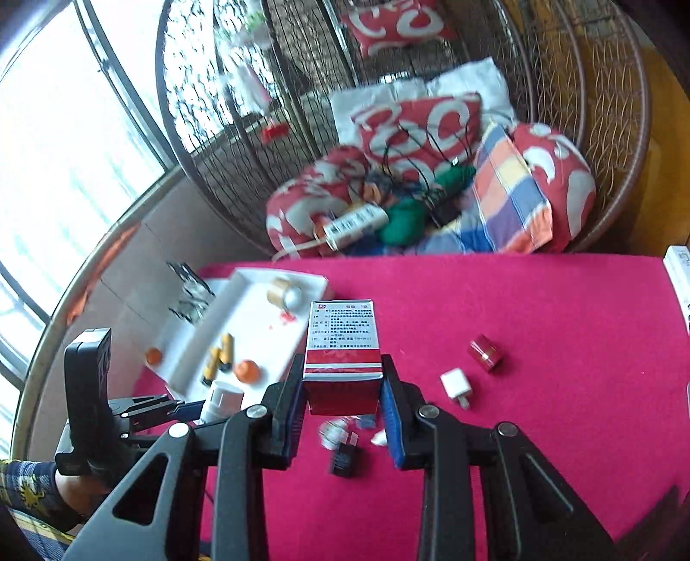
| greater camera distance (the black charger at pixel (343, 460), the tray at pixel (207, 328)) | The tray. |
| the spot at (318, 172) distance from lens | 0.628 m. |
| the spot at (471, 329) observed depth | 0.316 m. |
